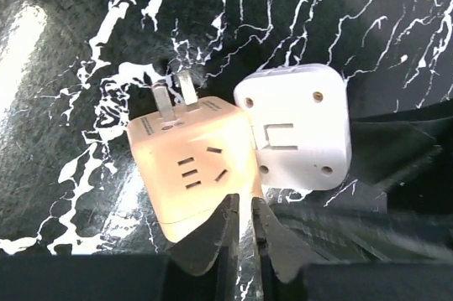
For the next grasp on the white adapter at [294, 106], shift left or shift right? Right
What's the forward offset of the white adapter at [294, 106] from the fingertips along the tool axis (cm)? Roughly 4.0 cm
I need the approach-axis distance from the fingertips to the tan adapter at [192, 147]. Give it in cm. Roughly 2.1 cm
